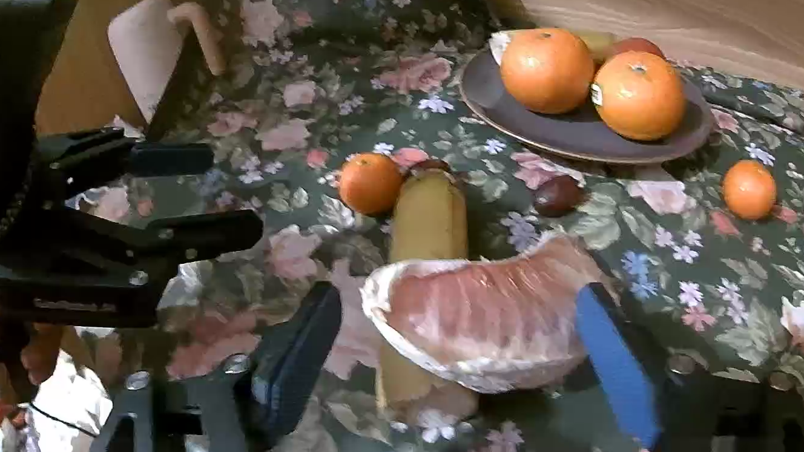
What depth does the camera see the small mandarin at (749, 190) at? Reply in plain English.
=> As far as I can tell, the small mandarin at (749, 190) is 0.169 m from the camera.
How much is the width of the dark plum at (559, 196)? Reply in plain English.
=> Width-wise, the dark plum at (559, 196) comes in at 0.028 m.
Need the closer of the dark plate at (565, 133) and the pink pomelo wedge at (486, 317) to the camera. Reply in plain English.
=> Checking the dark plate at (565, 133) against the pink pomelo wedge at (486, 317), the one with less depth is the pink pomelo wedge.
